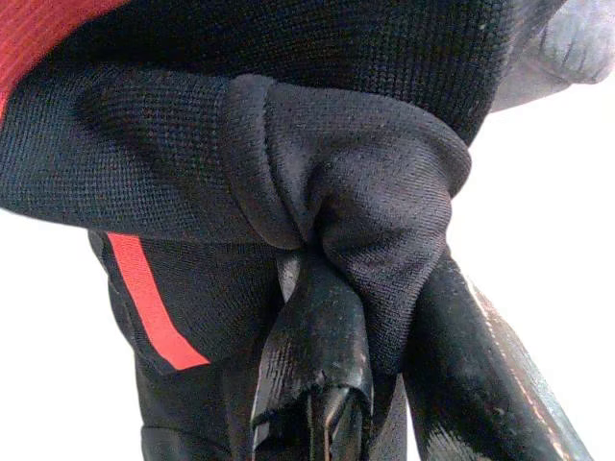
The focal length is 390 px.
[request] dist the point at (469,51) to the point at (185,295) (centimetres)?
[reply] Approximately 10.4 centimeters.
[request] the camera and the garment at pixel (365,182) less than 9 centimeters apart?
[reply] Yes.
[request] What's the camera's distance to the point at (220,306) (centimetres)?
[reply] Approximately 12.3 centimeters.
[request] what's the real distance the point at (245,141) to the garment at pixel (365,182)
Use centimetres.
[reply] Approximately 2.0 centimeters.
